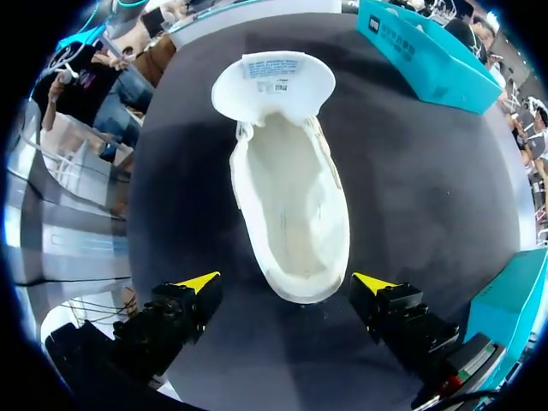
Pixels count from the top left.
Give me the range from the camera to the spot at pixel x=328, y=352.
I'd estimate 0.192 meters.
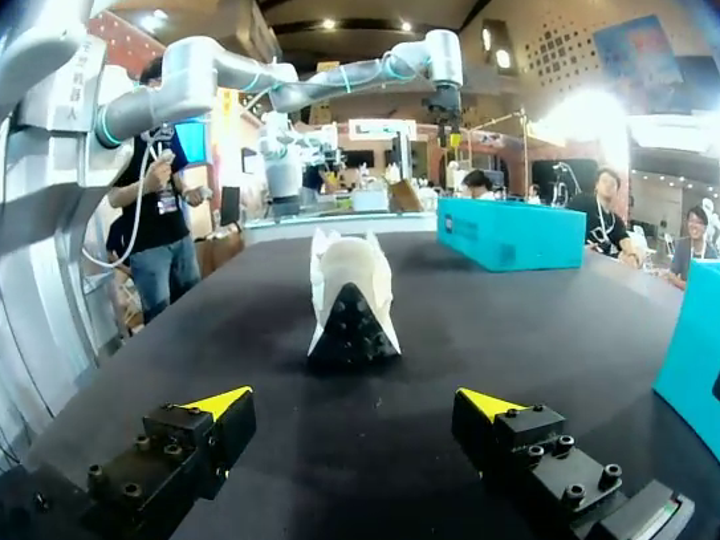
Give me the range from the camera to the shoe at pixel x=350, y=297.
I'd estimate 0.240 meters.
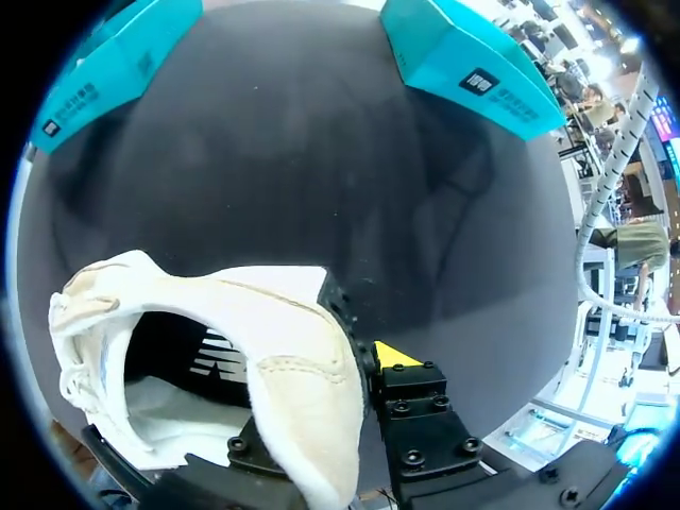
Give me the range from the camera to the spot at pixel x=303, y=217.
I'd estimate 0.212 meters.
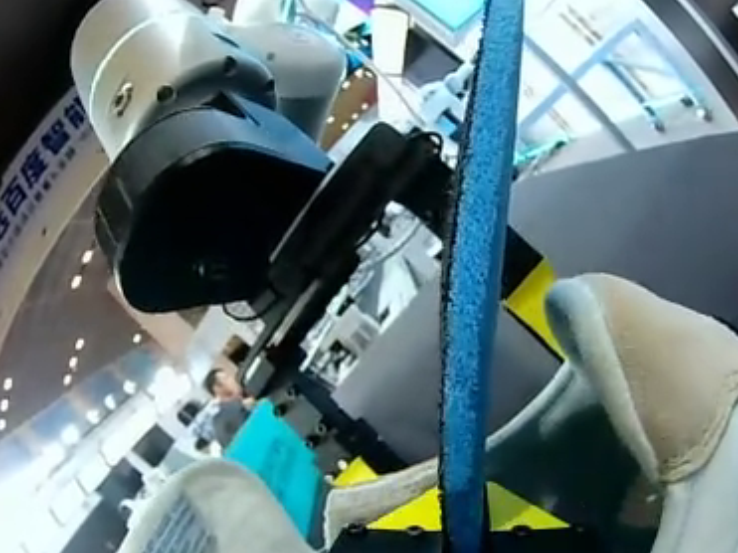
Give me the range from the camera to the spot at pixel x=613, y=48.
I'd estimate 1.807 meters.
